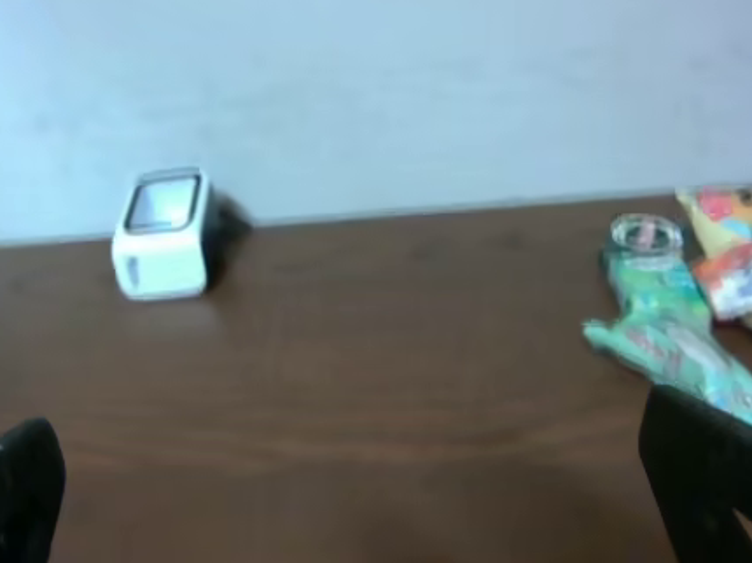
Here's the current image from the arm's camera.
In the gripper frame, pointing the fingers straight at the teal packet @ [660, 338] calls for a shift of 8.1 inches right and 5.1 inches down.
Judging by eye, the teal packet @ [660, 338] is 14.1 inches from the camera.
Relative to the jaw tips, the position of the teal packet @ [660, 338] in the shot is higher.
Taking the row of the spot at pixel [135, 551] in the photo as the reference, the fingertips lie above it.
